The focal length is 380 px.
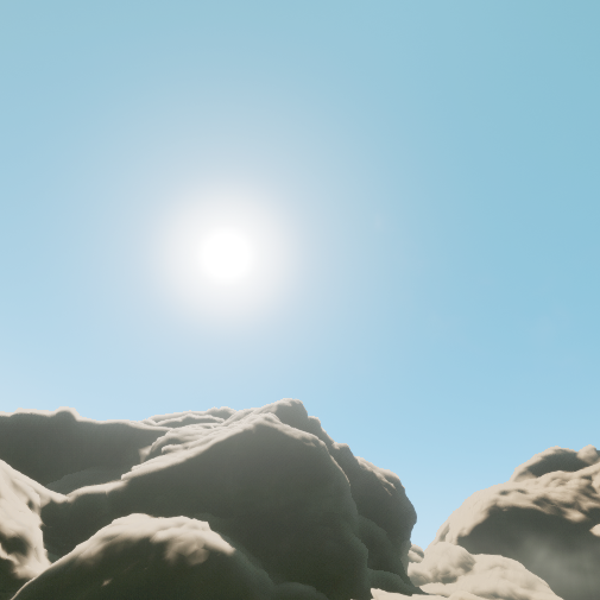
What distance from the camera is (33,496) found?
28754 millimetres

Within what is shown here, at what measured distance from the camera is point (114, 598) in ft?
60.9

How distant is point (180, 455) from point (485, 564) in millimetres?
73107

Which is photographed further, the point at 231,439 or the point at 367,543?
the point at 367,543

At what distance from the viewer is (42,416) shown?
4806 cm

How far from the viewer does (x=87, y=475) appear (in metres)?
38.3

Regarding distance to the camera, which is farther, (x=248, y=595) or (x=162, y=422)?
(x=162, y=422)

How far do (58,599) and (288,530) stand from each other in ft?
63.3

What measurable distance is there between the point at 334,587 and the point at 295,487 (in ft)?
32.5

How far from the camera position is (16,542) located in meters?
22.2

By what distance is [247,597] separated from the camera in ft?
71.8

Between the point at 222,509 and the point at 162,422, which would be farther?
the point at 162,422

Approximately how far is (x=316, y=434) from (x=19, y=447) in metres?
39.1

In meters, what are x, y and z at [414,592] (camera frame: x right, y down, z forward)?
(12.27, 31.83, 37.03)

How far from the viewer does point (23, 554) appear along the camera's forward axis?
22.3 meters

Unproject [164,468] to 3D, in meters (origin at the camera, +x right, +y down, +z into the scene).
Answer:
(-12.20, 16.04, 34.54)

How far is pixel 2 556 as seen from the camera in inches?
803

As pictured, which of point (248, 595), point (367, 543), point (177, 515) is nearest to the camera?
point (248, 595)

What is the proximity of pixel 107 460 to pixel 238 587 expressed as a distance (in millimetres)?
29033

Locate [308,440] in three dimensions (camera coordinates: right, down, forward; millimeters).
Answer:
(1168, 17228, 43347)

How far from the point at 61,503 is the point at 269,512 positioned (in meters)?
17.4

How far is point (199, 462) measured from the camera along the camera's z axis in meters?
36.3

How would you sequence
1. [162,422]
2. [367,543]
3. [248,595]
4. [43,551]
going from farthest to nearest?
1. [162,422]
2. [367,543]
3. [43,551]
4. [248,595]
